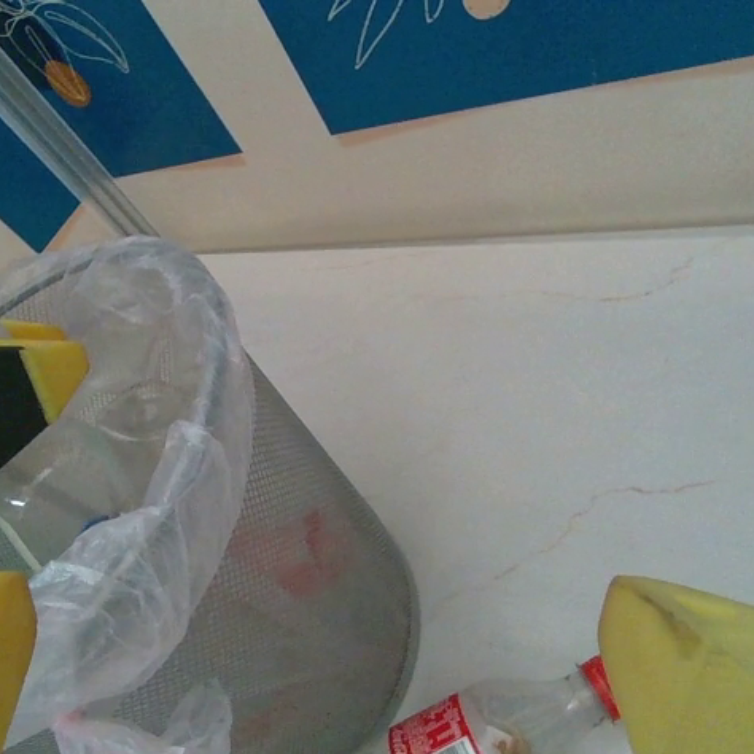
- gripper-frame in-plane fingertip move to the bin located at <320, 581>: Right by 0.3 cm / down by 15.8 cm.
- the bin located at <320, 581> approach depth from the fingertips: 16.6 cm.
